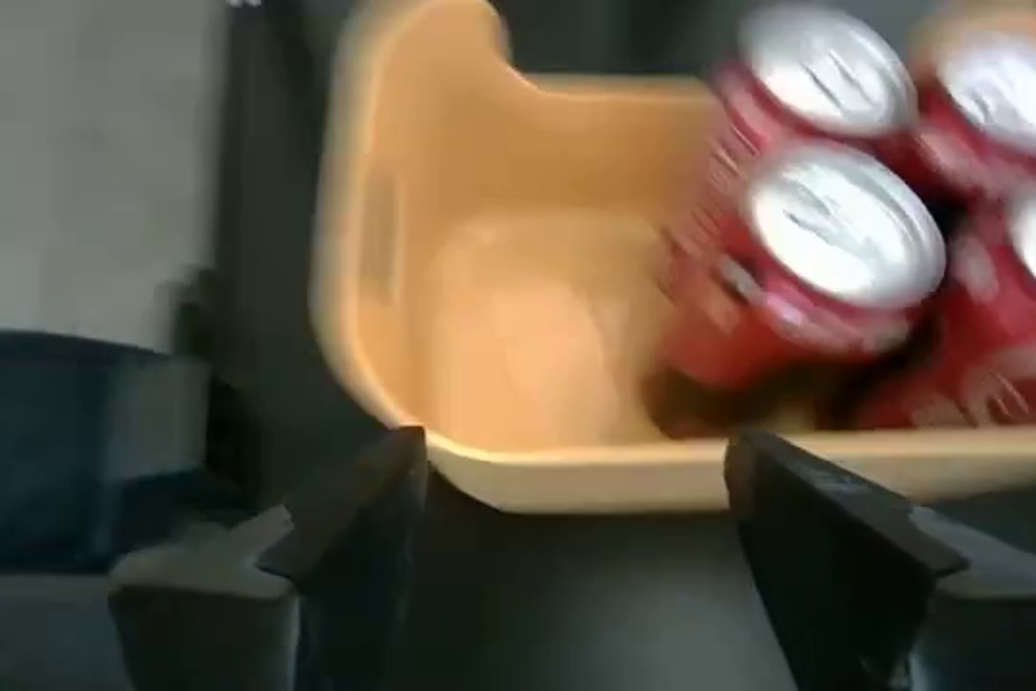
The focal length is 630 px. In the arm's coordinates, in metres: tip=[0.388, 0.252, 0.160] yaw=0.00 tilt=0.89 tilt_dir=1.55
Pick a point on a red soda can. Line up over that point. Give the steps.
Red soda can: pixel (1019, 367)
Where the gripper would land: (530, 597)
Error right in the picture ~ 0.135 m
Error up in the picture ~ 0.047 m
Picture right, in the arm's axes = (cos(yaw), sin(yaw)) = (cos(0.00), sin(0.00)) = (1.000, 0.000)
Picture up, in the arm's axes = (-sin(yaw), cos(yaw)) = (0.000, 1.000)
Move = error right * picture right + error up * picture up = 0.135 * (1.000, 0.000) + 0.047 * (0.000, 1.000) = (0.135, 0.047) m
New position = tip + move = (0.388, 0.252) + (0.135, 0.047) = (0.523, 0.299) m
Distance to move = sqrt(0.135**2 + 0.047**2) = 0.143 m
Lined up before the move (within 0.02 m)? 0.143 >= 0.02, so no
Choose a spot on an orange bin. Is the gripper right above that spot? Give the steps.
Orange bin: pixel (509, 175)
Where the gripper would land: (530, 597)
Error right in the picture ~ -0.011 m
Error up in the picture ~ 0.180 m
Picture right, in the arm's axes = (cos(yaw), sin(yaw)) = (cos(0.00), sin(0.00)) = (1.000, 0.000)
Picture up, in the arm's axes = (-sin(yaw), cos(yaw)) = (0.000, 1.000)
Move = error right * picture right + error up * picture up = -0.011 * (1.000, 0.000) + 0.180 * (0.000, 1.000) = (-0.011, 0.180) m
New position = tip + move = (0.388, 0.252) + (-0.011, 0.180) = (0.377, 0.432) m
Distance to move = sqrt((-0.011)**2 + 0.180**2) = 0.180 m
Lined up (within 0.02 m)? 0.180 >= 0.02, so no
